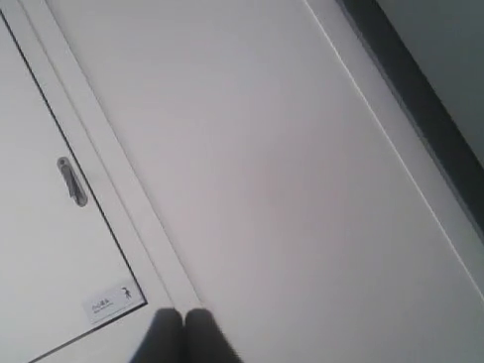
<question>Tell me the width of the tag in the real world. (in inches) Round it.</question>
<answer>Just about 2 inches.</answer>
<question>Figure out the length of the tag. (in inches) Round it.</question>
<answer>I'd guess 4 inches.</answer>
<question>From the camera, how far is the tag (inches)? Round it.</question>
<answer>About 34 inches.</answer>
